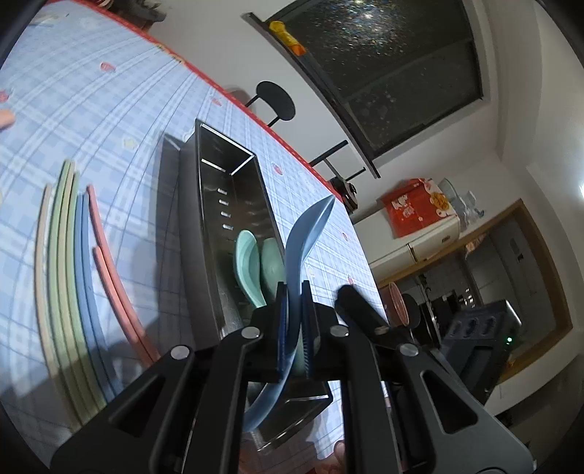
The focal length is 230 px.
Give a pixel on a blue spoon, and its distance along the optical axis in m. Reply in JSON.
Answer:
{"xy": [308, 233], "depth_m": 0.125}

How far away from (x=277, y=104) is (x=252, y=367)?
1.11 metres

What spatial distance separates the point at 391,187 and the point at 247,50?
1.67m

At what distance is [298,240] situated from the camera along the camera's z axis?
0.12 metres

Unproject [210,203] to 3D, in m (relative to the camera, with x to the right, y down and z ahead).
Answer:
(-0.084, -0.031, 0.220)

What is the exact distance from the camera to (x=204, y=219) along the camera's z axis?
0.15 m

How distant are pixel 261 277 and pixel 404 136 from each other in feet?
6.28

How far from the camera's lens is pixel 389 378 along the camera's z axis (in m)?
0.06

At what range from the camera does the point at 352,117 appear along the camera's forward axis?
141.4 cm

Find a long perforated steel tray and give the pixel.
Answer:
[204,190]

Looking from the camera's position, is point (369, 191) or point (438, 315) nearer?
point (369, 191)

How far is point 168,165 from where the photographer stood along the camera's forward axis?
19.0 centimetres

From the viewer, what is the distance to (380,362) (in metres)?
0.07

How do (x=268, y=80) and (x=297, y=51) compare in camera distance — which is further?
(x=268, y=80)

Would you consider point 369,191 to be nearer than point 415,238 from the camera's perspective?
No

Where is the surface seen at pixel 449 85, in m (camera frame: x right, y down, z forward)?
(1.275, -1.198, 1.174)

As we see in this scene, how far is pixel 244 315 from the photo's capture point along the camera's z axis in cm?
18.5

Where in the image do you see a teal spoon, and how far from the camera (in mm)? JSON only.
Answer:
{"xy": [248, 263], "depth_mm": 204}

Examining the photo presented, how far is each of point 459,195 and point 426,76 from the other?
1.07 meters

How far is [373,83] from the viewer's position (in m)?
1.19
